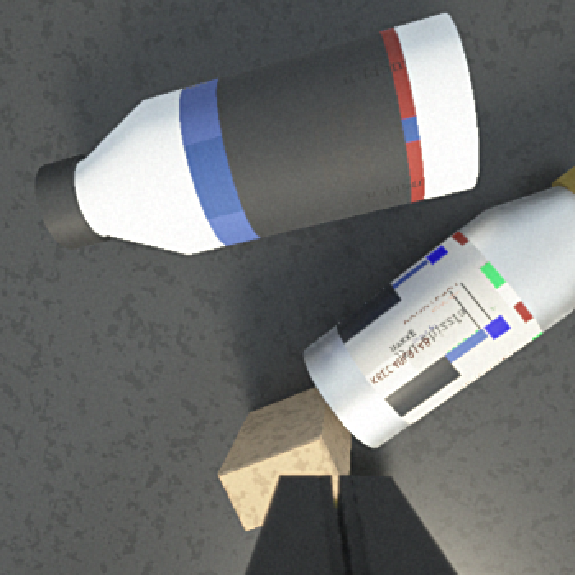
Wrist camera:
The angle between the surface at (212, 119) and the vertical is 65°.
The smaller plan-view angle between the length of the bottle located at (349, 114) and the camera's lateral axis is 13°.
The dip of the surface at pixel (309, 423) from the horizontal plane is 90°.
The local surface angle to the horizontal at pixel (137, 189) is 26°.
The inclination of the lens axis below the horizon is 79°.
